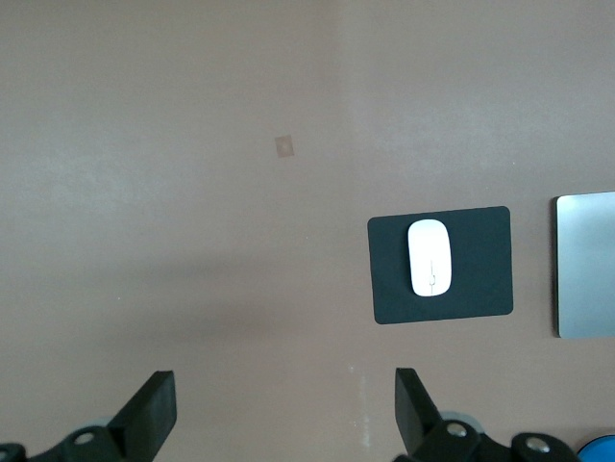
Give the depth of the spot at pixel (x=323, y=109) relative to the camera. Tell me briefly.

Its depth is about 0.532 m.

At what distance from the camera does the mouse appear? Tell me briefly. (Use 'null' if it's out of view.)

Roughly 0.537 m.

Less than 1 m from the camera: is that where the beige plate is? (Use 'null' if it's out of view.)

null

